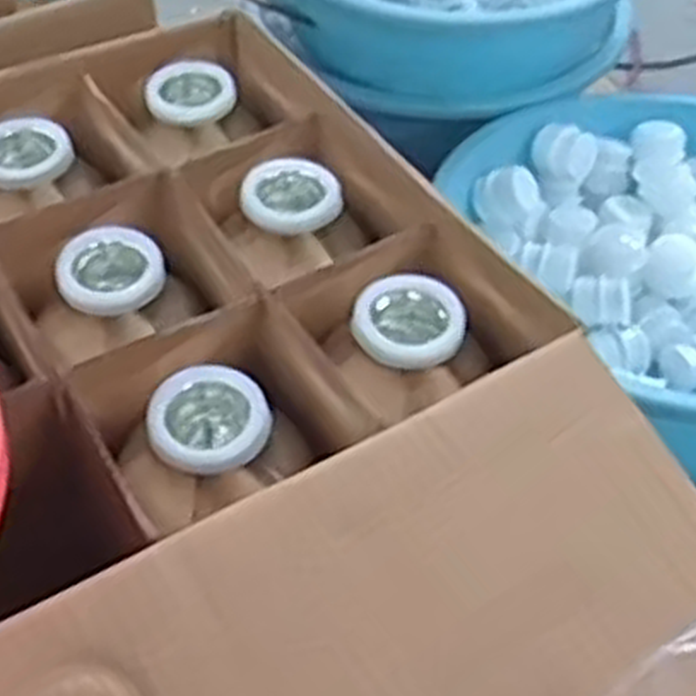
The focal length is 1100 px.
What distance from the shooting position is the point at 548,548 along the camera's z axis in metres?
0.510

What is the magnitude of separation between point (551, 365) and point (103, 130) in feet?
1.096

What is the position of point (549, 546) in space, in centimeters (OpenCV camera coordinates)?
(9.0, 8.9, 51.0)

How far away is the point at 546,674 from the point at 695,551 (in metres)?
0.098

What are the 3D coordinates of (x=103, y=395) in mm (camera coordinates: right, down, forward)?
(-130, 25, 580)

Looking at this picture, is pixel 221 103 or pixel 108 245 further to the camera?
pixel 221 103

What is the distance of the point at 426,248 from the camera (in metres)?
0.633

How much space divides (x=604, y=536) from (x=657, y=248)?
1.381 feet

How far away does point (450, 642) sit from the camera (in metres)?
0.479

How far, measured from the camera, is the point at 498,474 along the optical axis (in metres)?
0.521

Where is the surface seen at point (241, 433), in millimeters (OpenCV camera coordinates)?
(-52, 41, 539)

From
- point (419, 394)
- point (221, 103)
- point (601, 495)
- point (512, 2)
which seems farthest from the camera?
point (512, 2)

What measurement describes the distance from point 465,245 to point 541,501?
0.165 metres

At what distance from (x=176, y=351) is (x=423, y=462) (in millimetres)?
153

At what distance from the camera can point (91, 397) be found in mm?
577

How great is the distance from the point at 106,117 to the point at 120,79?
4.8 cm

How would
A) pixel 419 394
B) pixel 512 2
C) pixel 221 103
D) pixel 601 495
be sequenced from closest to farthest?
pixel 601 495, pixel 419 394, pixel 221 103, pixel 512 2

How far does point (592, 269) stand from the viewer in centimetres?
87.7

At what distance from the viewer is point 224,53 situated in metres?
0.748

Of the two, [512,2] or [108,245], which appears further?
[512,2]

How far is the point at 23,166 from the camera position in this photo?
26.26 inches

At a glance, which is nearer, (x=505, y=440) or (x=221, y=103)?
(x=505, y=440)

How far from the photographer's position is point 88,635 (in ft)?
1.457
